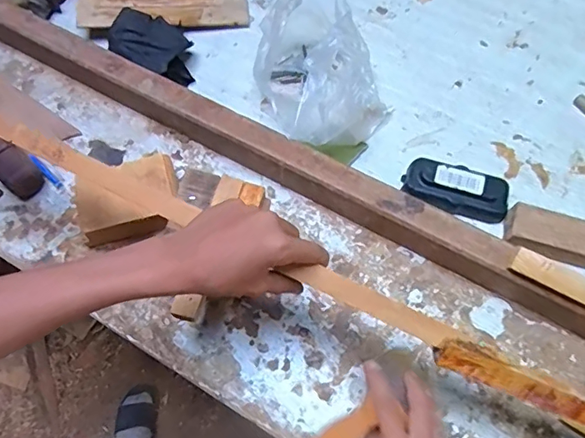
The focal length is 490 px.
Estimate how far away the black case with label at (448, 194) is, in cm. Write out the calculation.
Endpoints: (402, 176), (507, 209)
Actual size: about 12.0 cm
Size in pixels = sqrt((507 - 402)^2 + (209 - 176)^2) = 110 px
Distance from the camera = focal length * actual size / size in pixels = 490 * 12.0 / 110 = 53.5 cm
